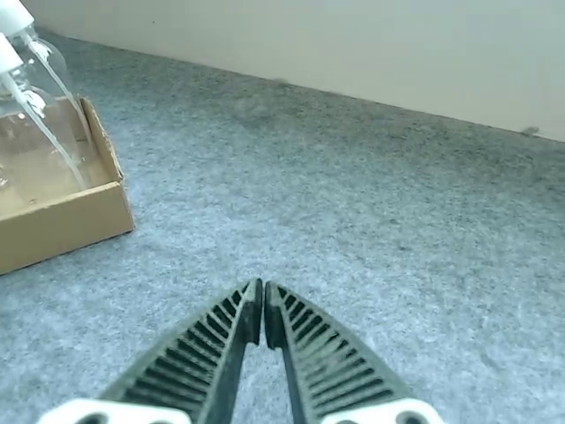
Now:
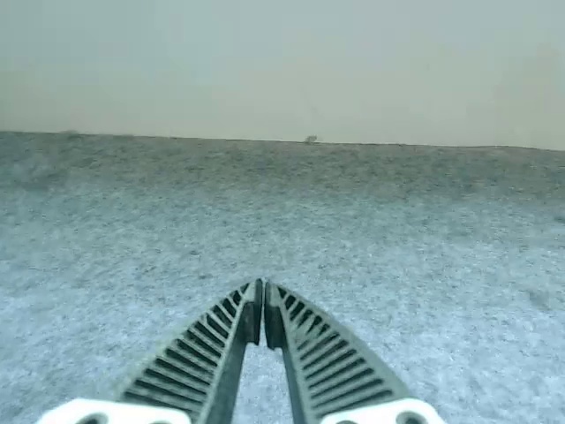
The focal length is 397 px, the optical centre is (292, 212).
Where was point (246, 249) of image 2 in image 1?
[450, 233]
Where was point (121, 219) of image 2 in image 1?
[323, 171]
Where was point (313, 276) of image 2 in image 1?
[528, 283]
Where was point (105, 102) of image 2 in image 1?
[321, 56]
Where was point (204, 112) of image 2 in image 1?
[416, 81]
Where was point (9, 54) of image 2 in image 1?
out of view
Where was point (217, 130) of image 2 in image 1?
[424, 102]
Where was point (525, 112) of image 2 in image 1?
out of view
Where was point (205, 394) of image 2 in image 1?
on the gripper
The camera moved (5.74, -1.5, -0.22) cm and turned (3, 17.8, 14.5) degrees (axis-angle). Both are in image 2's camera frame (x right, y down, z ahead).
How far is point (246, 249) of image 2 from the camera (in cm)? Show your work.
Same point in image 1: (450, 233)
Lens distortion: small
Without the rotation = (450, 233) rotated by (-3, -17.8, -14.5) degrees = (323, 229)
Parallax in x = 323 - 246 = 77 px
Pixels from centre = 323 - 292 = 31 px
Depth = (focal length * move right - pixels from centre * move ahead) / parallax = (397 * 5.74 - 31 * (-0.22)) / 77 = (2278.78 - (-6.82)) / 77 = 2285.6 / 77 = 29.7 cm
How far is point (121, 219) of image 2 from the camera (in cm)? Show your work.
Same point in image 1: (323, 171)
Lens distortion: small
Without the rotation = (323, 171) rotated by (-3, -17.8, -14.5) degrees = (190, 200)
Parallax in x = 190 - 121 = 69 px
Pixels from centre = 190 - 292 = -102 px
Depth = (focal length * move right - pixels from centre * move ahead) / parallax = (397 * 5.74 - (-102) * (-0.22)) / 69 = (2278.78 - 22.44) / 69 = 2256.34 / 69 = 32.7 cm
